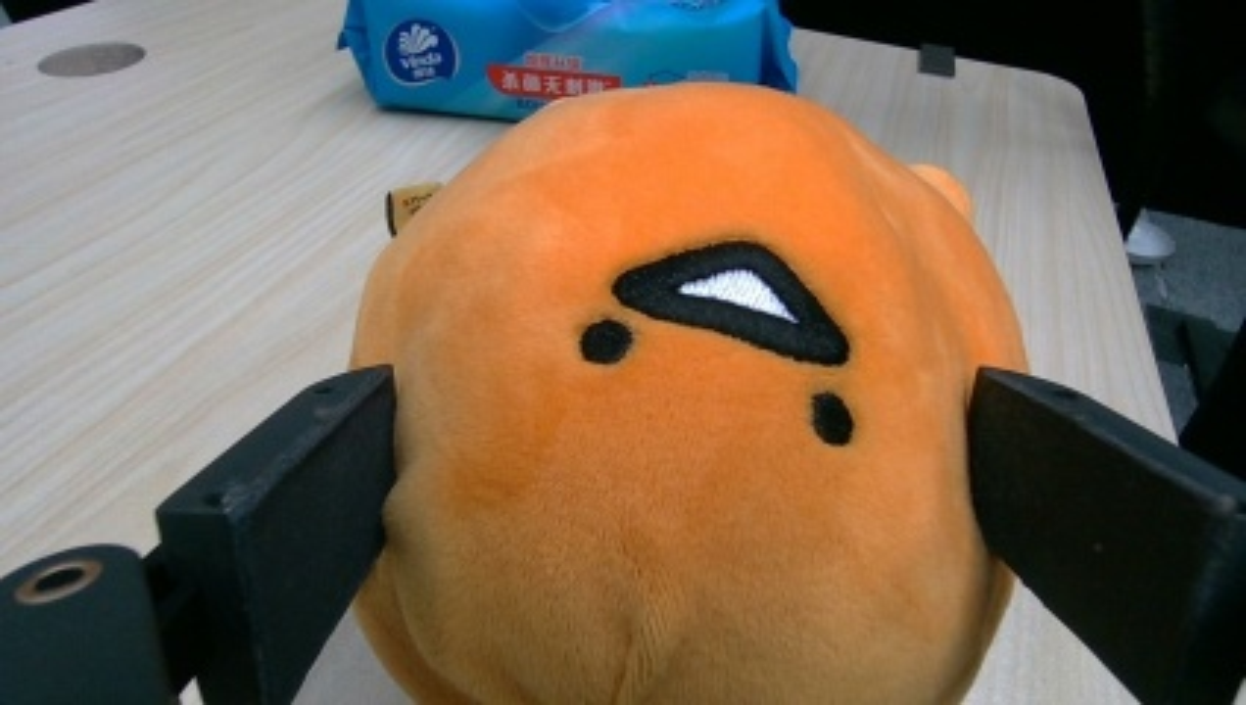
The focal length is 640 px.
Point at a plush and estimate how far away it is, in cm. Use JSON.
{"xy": [662, 486], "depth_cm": 7.2}
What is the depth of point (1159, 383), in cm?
20.7
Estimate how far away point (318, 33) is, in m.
0.389
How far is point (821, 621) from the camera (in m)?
0.068
